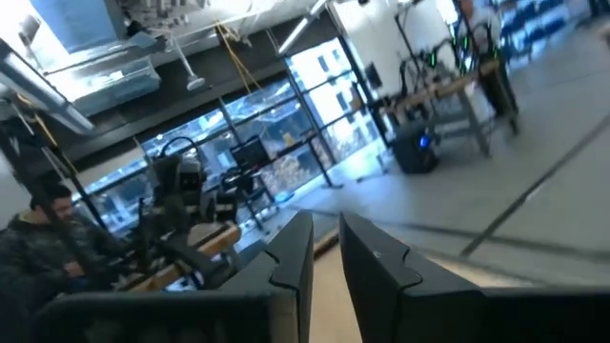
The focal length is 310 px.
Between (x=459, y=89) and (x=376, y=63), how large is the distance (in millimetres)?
1724

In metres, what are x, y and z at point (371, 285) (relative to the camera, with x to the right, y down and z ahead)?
(0.017, 0.029, 0.078)

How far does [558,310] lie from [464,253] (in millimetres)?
2367

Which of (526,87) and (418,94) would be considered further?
(526,87)

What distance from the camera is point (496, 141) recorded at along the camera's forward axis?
3.537m

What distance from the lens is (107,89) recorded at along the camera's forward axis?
13.156ft

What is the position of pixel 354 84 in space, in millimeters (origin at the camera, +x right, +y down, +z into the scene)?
(827, -1407, 5079)

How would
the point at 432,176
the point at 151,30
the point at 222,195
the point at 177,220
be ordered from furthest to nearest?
the point at 432,176 → the point at 151,30 → the point at 222,195 → the point at 177,220

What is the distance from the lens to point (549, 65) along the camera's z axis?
16.926 ft

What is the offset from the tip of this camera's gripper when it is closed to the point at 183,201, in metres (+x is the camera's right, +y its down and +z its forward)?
(-0.234, 0.040, 0.468)

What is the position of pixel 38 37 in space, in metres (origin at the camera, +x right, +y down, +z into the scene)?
(-2.428, -1.216, 2.819)

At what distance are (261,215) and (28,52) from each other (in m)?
3.285

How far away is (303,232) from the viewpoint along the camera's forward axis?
3.34 inches

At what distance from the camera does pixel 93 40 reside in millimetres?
2877

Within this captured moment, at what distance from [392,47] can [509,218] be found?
10.104 ft

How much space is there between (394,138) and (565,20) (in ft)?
11.802

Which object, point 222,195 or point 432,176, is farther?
point 432,176

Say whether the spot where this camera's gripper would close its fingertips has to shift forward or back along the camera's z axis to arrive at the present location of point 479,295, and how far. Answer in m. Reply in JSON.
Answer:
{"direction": "back", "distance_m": 0.069}

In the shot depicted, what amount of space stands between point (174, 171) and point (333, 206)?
369.8 centimetres

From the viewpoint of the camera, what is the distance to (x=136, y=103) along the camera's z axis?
4767mm

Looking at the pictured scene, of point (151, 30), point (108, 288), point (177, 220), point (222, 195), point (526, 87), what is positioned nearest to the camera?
point (177, 220)

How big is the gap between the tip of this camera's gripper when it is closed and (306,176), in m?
5.004

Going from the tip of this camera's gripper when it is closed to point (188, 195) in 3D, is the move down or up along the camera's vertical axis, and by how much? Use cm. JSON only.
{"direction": "down", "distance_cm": 3.0}

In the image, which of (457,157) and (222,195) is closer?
(222,195)

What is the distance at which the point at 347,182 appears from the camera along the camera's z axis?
492.6cm

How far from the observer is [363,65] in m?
4.832

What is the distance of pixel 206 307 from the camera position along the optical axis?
0.113 ft
